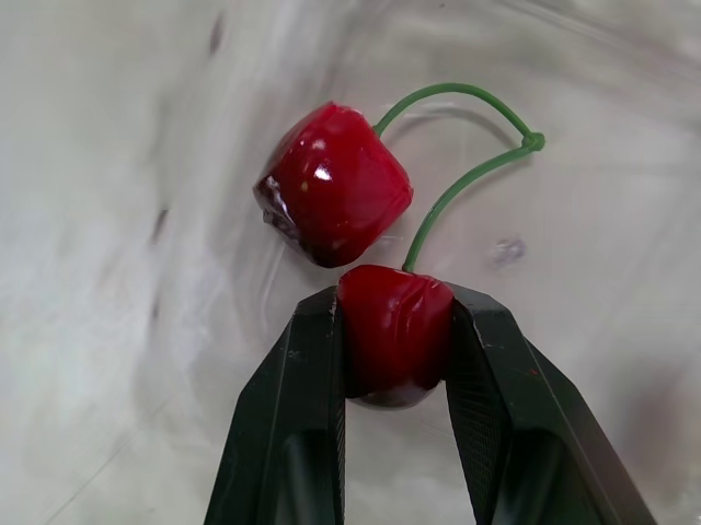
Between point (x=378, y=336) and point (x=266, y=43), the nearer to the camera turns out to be point (x=378, y=336).
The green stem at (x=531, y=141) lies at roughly 10.1 cm from the camera.
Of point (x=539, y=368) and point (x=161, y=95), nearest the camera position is point (x=539, y=368).
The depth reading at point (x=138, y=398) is 12.8 cm.
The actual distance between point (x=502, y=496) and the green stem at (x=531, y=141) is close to 7.6 cm.
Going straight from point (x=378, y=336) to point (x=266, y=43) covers 7.8 cm.
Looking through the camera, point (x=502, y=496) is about 6.4 cm away.
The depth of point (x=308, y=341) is 7.3 cm.
